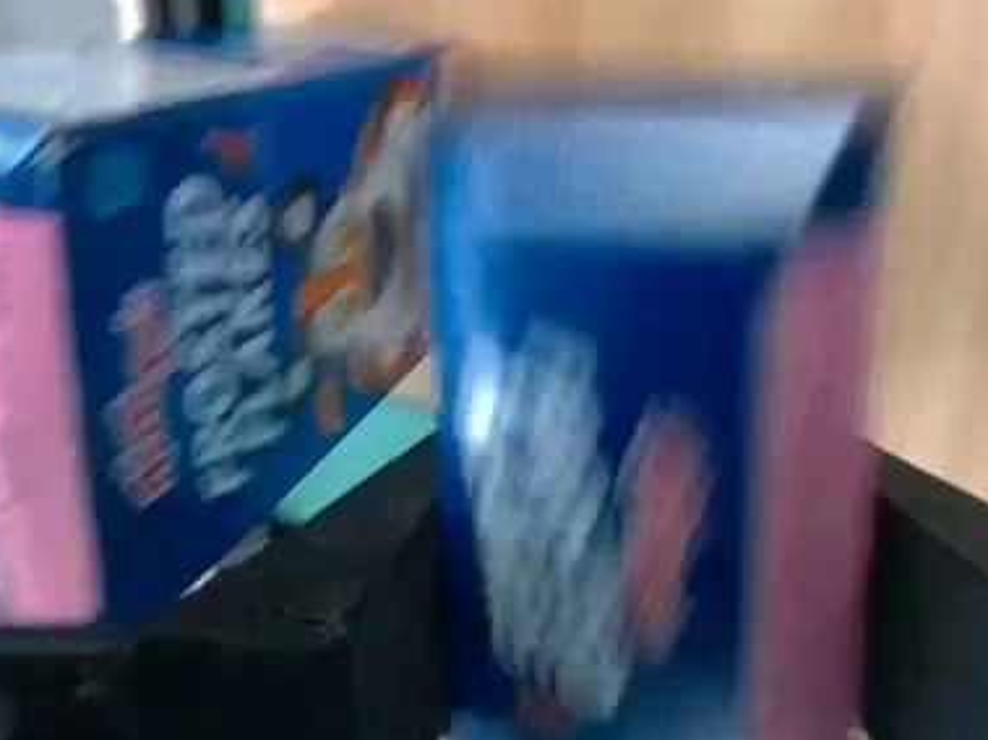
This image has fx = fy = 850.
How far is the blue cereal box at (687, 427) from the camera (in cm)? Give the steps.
Actual size ≈ 3.6 cm
Edges: (441, 427), (856, 427)
Size in the image = 856 - 441 = 415 px
Depth = focal length * actual size / size in the image = 850 * 3.6 / 415 = 7.4 cm
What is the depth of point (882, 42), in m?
0.17
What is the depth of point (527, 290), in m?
0.07
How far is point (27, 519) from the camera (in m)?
0.10
